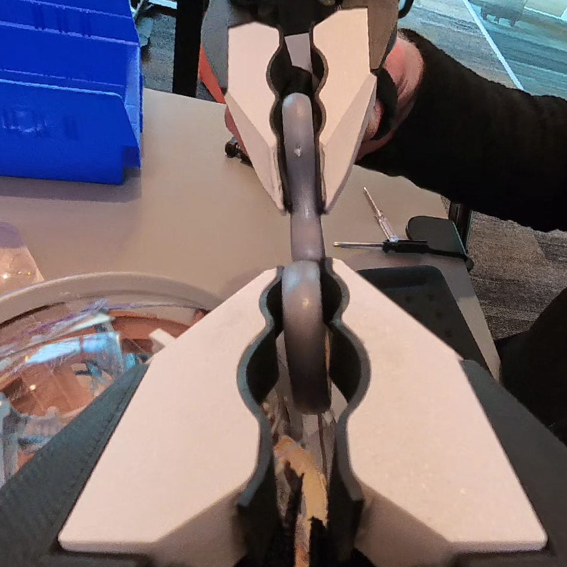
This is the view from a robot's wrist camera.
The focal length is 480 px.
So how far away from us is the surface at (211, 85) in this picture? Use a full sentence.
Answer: The surface at (211, 85) sits 208.3 cm from the camera.
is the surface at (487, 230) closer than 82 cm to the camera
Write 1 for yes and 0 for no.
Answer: 0
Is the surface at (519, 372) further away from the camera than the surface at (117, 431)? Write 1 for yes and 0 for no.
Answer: 1
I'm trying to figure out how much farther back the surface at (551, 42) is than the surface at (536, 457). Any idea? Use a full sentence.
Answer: Compared with the surface at (536, 457), the surface at (551, 42) is farther from the lens by 364.9 cm.
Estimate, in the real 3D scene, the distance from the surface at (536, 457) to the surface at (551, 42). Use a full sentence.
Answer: Going straight from the surface at (536, 457) to the surface at (551, 42) covers 455.6 cm.
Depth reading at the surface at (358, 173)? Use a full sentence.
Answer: The surface at (358, 173) is at a depth of 61.1 cm.
